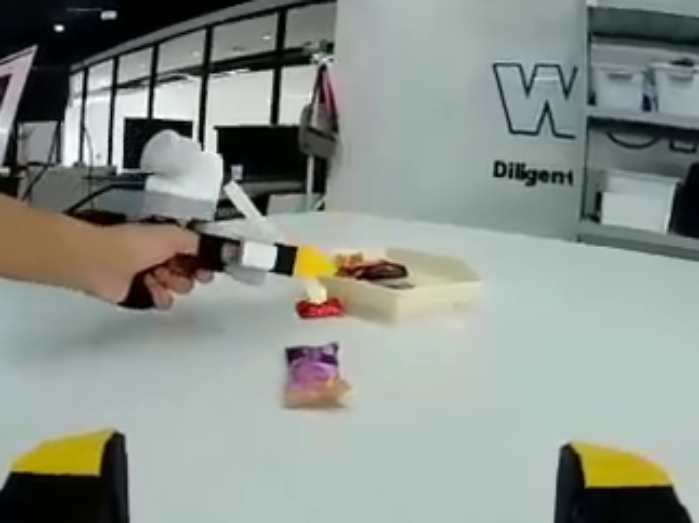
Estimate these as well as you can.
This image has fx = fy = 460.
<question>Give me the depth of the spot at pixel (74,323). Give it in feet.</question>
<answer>1.2 ft</answer>
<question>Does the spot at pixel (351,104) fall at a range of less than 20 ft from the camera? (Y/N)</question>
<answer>Y</answer>
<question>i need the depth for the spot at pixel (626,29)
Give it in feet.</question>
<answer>6.0 ft</answer>
